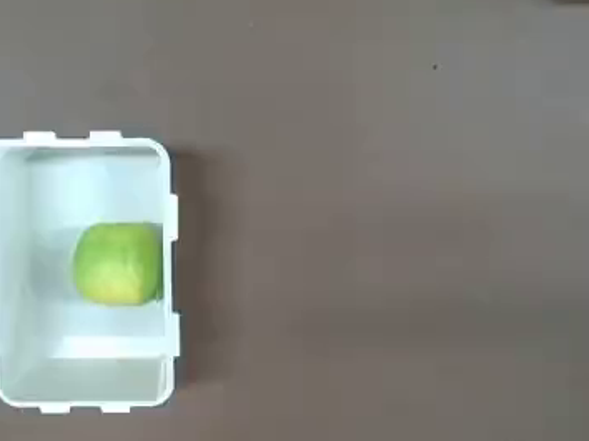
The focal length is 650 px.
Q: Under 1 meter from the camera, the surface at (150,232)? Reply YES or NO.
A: YES
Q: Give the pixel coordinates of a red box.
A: I can't tell, because I don't see any red box.
